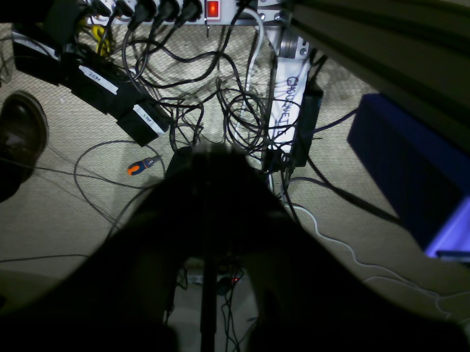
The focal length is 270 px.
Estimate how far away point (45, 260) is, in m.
1.060
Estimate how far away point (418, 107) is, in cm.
16.4
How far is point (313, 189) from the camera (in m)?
0.851
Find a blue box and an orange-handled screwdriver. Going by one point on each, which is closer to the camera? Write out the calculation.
Blue box: pixel (414, 162), depth ~ 14.5 cm
Orange-handled screwdriver: pixel (143, 166), depth ~ 76.4 cm
Depths: 14.5 < 76.4
Closer: blue box
